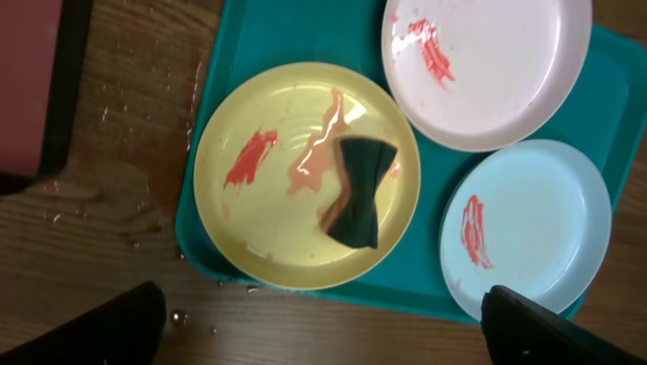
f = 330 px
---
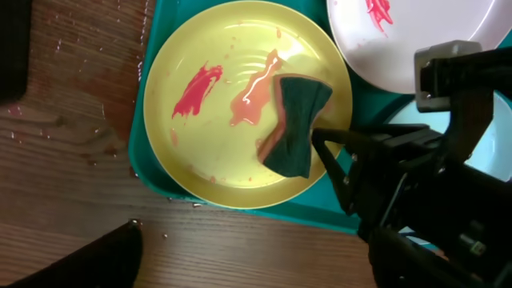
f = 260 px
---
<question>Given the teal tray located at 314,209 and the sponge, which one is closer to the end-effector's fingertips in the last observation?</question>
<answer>The sponge.</answer>
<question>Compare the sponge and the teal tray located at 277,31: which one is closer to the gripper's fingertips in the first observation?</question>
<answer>The sponge.</answer>
